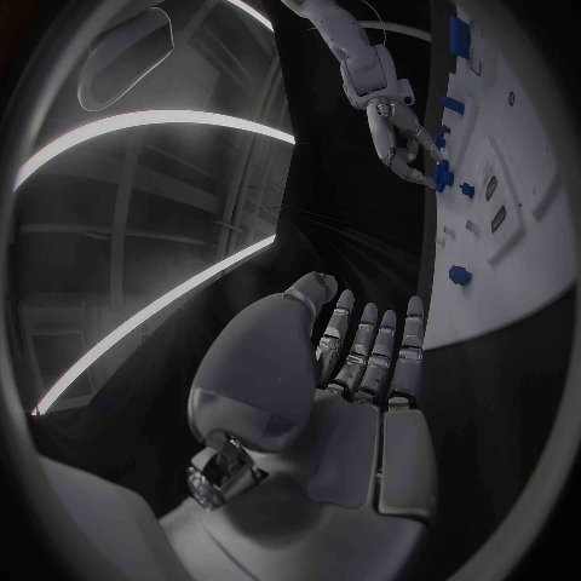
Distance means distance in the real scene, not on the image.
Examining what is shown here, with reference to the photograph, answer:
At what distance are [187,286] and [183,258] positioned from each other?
3.134 feet

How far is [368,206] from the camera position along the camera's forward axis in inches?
46.32

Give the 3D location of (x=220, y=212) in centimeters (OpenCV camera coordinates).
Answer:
(-120.0, -105.4, 249.5)

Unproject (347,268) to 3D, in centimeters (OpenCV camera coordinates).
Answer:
(38.0, -13.0, 110.8)

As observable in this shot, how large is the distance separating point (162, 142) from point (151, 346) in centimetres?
194.9

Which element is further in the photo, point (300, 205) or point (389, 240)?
point (300, 205)

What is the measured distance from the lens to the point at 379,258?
3.490 ft

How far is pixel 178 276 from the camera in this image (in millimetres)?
2048

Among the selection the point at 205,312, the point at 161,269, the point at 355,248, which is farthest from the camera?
the point at 161,269

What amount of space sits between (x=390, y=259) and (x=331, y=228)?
52.7cm

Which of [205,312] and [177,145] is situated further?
[177,145]

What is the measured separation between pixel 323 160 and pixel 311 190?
0.841 feet

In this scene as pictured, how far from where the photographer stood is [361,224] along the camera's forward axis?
123.1cm

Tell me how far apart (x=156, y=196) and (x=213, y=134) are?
1.16 metres

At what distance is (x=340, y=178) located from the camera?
1.27m

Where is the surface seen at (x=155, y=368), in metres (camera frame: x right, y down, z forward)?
(-0.567, 0.255, 0.520)

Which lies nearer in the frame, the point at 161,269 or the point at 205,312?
the point at 205,312

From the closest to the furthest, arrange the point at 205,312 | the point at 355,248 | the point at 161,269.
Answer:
the point at 205,312, the point at 355,248, the point at 161,269

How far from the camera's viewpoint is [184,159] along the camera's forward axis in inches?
64.22

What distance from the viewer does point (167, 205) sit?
1.61 metres

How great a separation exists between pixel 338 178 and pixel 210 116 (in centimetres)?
121.4

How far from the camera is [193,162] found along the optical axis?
5.795 ft

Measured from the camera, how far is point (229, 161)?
234.4cm
